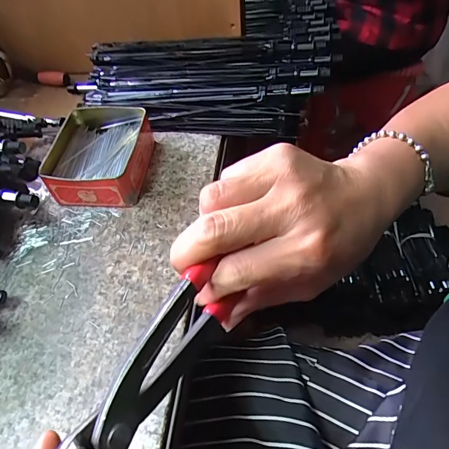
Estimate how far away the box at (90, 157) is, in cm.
42.9
